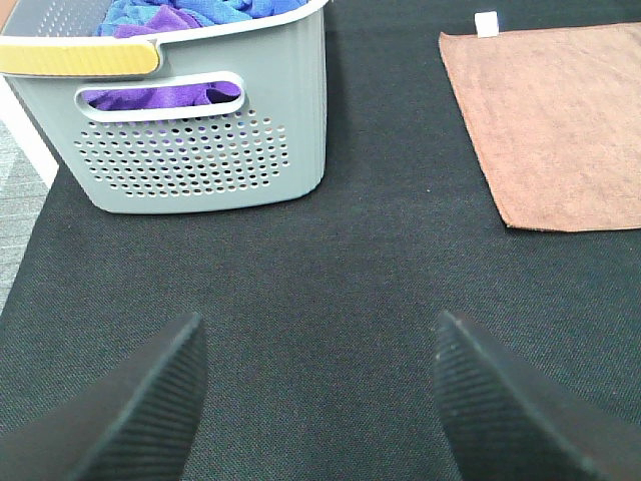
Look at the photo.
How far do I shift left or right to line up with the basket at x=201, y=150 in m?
Left by 0.090 meters

